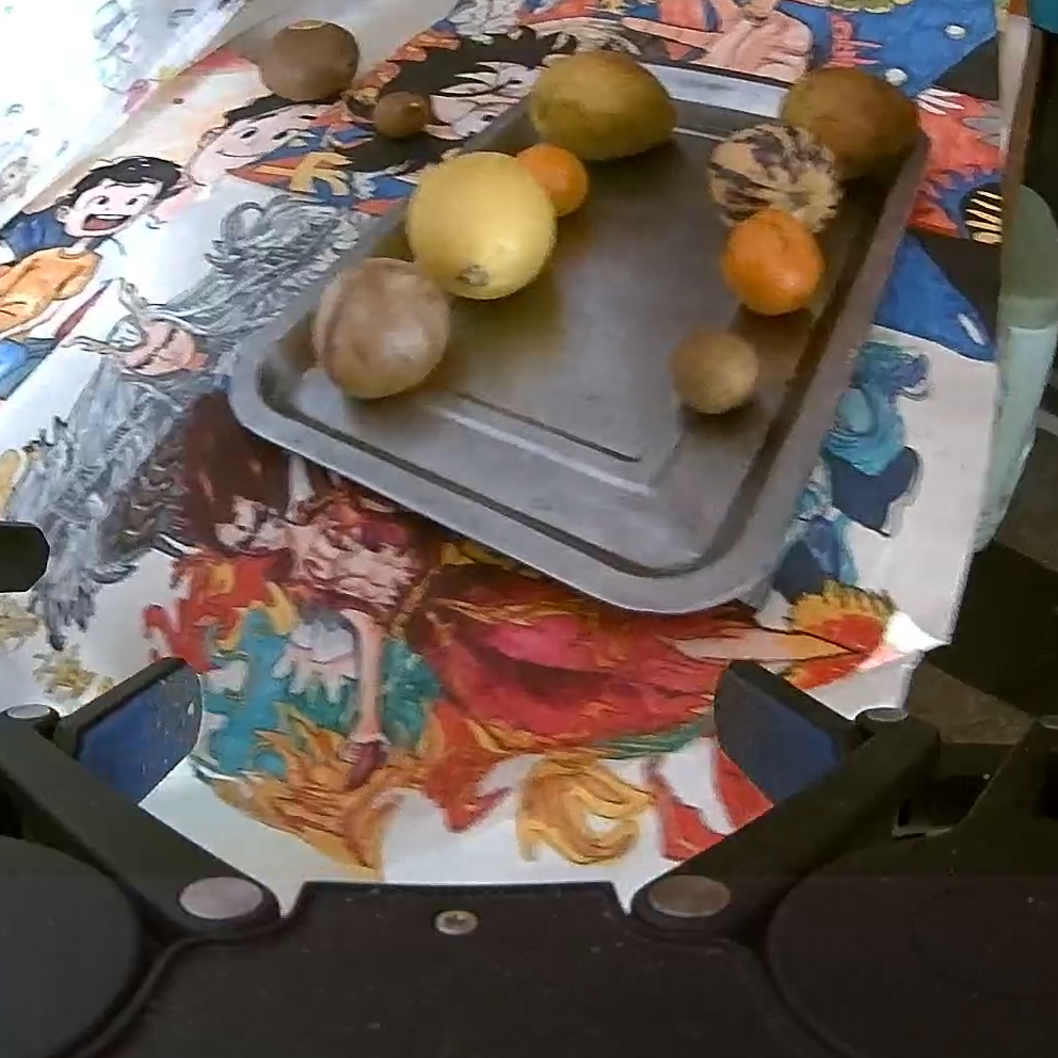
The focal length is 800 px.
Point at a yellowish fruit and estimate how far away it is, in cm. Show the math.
Pixel: (480, 224)
Edge pixels: (406, 226), (556, 226)
Size in pixels = 556 - 406 = 150 px
Actual size ~ 5.5 cm
Depth = focal length * actual size / size in pixels = 800 * 5.5 / 150 = 29.3 cm
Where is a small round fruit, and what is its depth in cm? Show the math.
Pixel: (380, 325)
Edge pixels: (330, 378), (429, 279)
Size in pixels = sqrt((429 - 330)**2 + (378 - 279)**2) = 140 px
Actual size ~ 4.8 cm
Depth = focal length * actual size / size in pixels = 800 * 4.8 / 140 = 27.4 cm
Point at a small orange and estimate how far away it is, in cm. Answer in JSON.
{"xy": [770, 262], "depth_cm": 25.2}
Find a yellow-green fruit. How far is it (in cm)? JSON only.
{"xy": [598, 103], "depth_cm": 31.1}
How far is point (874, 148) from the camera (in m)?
0.281
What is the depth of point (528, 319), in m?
0.294
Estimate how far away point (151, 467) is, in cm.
27.8
